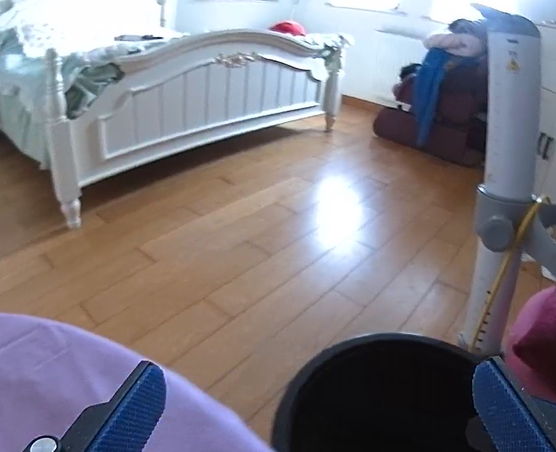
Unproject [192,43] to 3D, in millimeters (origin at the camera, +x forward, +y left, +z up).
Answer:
(1516, 382, 796)

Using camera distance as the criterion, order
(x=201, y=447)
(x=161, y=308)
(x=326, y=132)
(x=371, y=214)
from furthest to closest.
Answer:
(x=326, y=132) > (x=371, y=214) > (x=161, y=308) > (x=201, y=447)

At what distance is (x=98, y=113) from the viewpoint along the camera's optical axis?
1319mm

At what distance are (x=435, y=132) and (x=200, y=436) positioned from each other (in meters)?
2.45

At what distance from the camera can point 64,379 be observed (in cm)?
21.0

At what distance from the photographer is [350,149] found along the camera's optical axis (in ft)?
7.61

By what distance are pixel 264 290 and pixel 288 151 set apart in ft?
4.06

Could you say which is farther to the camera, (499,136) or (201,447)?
(499,136)

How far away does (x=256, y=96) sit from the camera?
6.488 feet

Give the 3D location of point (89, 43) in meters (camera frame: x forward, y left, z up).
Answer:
(2.491, 1.483, 1.441)

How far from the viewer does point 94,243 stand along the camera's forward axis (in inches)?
51.38

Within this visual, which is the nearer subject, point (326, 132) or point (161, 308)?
point (161, 308)

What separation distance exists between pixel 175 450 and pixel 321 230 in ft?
4.30

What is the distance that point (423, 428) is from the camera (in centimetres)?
43.5

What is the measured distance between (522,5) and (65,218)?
3.25 meters

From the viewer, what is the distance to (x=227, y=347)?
3.068 ft

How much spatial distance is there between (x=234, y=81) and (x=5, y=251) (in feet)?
4.27

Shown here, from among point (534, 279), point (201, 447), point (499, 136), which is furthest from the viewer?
point (534, 279)

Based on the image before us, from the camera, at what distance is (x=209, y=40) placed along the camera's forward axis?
1.57m

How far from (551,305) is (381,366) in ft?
1.07

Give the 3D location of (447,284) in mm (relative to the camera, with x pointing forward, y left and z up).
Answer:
(1213, -577, -195)

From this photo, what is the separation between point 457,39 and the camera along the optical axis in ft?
6.51

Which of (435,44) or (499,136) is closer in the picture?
(499,136)
